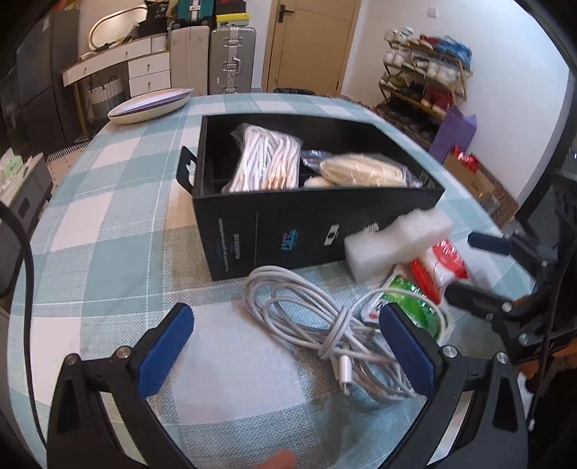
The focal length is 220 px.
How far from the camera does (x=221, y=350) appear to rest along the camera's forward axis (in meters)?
0.118

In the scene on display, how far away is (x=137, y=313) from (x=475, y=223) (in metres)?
0.426

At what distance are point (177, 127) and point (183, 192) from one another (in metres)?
0.192

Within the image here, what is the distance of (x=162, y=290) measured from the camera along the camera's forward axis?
0.445ft

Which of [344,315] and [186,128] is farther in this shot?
[186,128]

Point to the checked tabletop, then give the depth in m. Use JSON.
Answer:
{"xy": [108, 224], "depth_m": 0.163}

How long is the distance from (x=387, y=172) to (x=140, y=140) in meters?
0.351

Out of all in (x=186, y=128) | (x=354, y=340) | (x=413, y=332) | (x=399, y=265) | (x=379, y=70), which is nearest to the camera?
(x=413, y=332)

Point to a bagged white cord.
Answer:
(269, 159)

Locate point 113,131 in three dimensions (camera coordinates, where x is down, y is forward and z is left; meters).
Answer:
(-0.213, 0.296, 0.343)

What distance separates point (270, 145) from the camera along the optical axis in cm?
17.0

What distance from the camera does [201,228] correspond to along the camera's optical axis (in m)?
0.106

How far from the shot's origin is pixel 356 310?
0.144 metres

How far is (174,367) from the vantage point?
10.5cm

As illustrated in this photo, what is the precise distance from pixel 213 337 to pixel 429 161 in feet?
1.534

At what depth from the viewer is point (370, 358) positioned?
0.105 meters

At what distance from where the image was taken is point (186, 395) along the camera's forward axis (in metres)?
0.095

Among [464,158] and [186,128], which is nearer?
[186,128]

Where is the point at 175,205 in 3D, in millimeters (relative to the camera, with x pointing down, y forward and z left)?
(-32, 190, 106)
